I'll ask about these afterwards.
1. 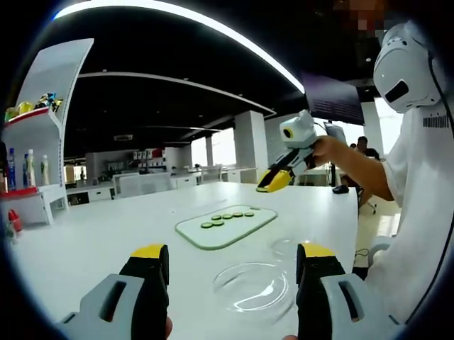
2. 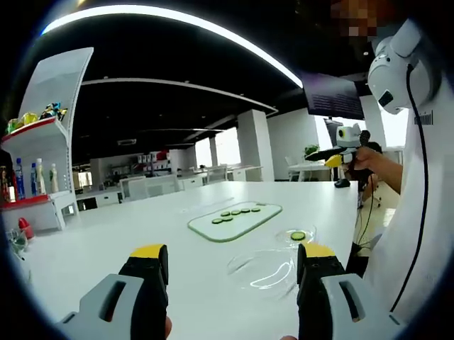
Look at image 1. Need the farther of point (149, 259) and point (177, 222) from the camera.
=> point (177, 222)
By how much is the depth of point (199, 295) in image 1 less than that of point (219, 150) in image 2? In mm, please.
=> 5784 mm
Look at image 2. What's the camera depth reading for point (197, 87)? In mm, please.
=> 2730 mm
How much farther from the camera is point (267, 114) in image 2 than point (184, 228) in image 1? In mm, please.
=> 5008 mm
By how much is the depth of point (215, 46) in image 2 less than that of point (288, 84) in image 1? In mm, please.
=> 1352 mm
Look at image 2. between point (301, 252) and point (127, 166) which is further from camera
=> point (127, 166)
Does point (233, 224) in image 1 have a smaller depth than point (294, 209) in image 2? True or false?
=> true
